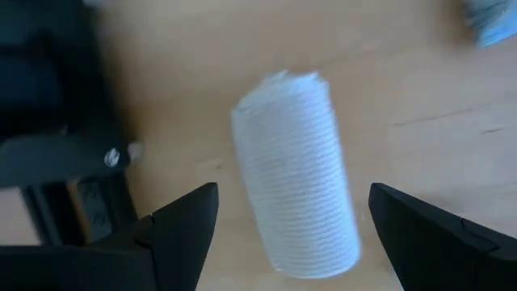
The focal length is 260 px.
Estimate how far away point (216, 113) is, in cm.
17.6
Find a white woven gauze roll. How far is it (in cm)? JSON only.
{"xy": [286, 136], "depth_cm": 13.1}
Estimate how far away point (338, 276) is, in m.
0.191
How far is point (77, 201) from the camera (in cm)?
20.1
